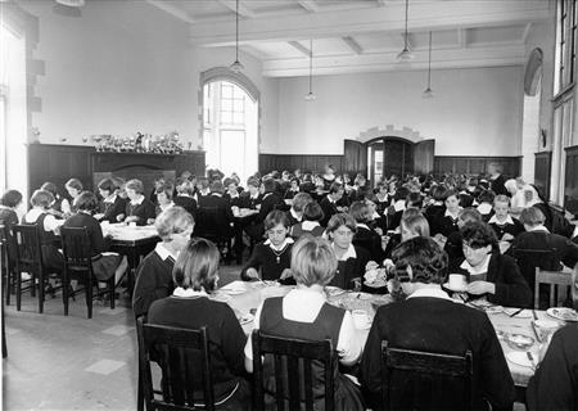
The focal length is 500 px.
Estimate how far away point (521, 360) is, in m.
2.379
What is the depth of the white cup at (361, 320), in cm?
285.9
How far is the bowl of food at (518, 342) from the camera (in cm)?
255.5
